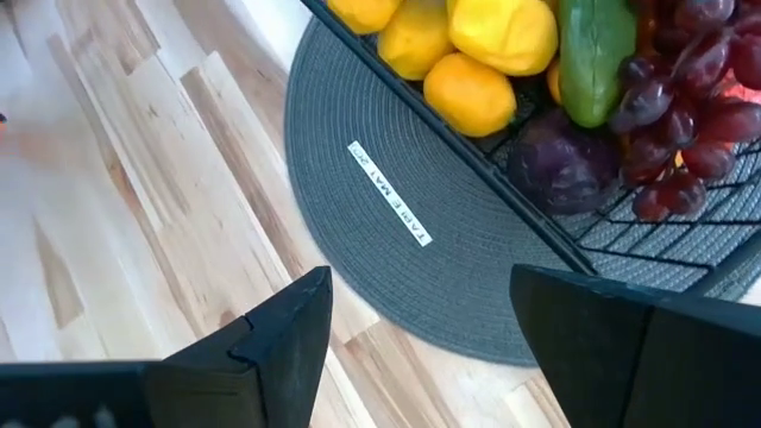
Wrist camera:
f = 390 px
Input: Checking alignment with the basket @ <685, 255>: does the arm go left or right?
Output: Right
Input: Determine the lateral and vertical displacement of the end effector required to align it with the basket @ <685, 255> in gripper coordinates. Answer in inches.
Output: 7 inches right, 2 inches down
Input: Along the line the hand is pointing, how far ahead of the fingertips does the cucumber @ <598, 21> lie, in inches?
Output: About 5 inches
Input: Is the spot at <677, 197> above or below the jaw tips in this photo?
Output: Above
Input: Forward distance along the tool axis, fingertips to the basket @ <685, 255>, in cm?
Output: About 13 centimeters
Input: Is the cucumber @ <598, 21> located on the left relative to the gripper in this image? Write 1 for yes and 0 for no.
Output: 0
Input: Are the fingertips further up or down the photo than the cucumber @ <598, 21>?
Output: Down
